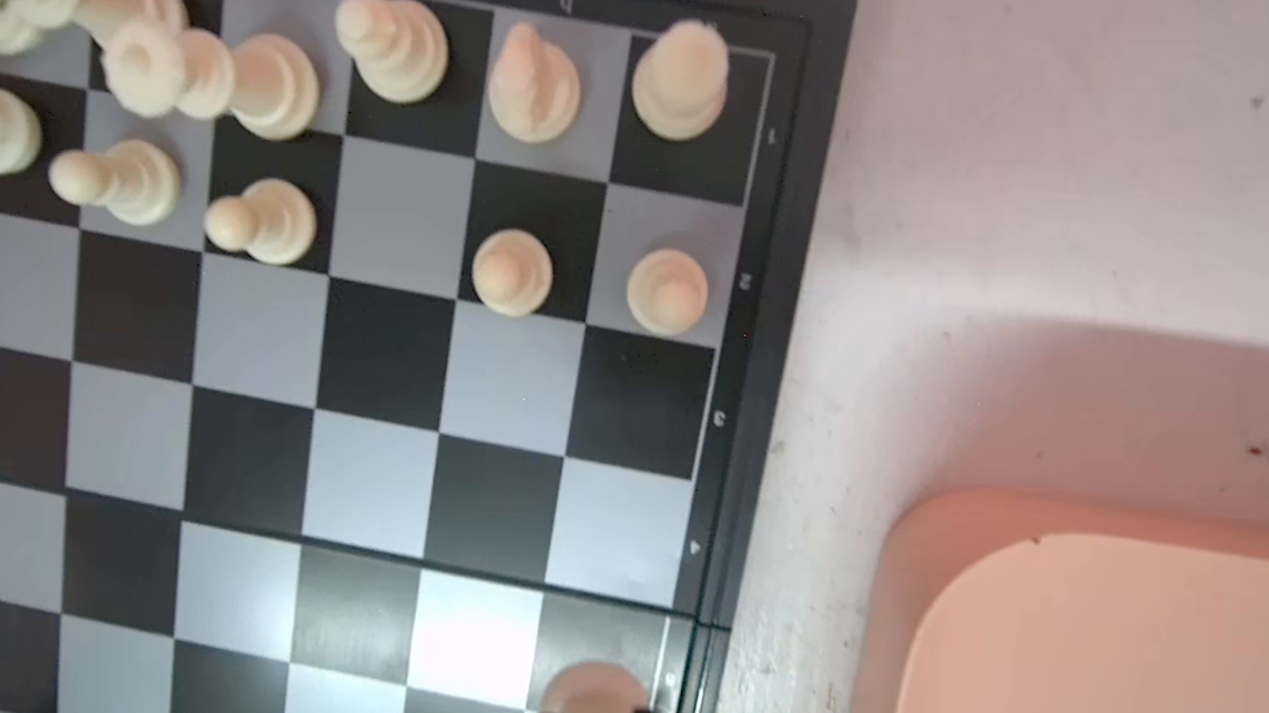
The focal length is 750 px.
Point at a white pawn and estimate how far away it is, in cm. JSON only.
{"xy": [262, 224], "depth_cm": 14.6}
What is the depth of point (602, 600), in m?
0.163
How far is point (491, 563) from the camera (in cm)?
16.4
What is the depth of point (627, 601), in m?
0.163
